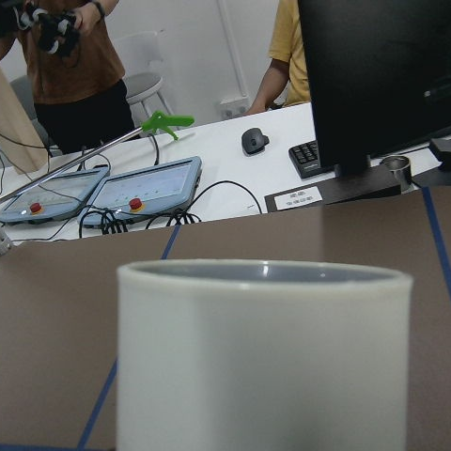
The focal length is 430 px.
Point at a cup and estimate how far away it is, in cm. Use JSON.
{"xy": [246, 354], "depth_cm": 13.0}
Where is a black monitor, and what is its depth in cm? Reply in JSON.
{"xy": [405, 72], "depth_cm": 63.9}
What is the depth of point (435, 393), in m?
0.40
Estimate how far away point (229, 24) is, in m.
2.38
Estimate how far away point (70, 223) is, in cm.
112.4
